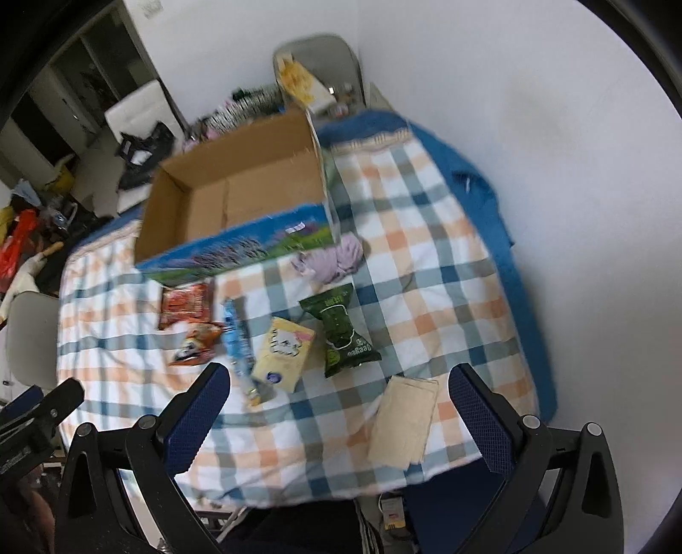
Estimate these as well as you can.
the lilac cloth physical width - 0.06 meters
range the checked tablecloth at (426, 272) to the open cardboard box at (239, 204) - 0.38 meters
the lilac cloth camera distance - 0.41 meters
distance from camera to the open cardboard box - 0.49 meters
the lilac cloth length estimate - 0.11 meters
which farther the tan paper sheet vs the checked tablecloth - the checked tablecloth
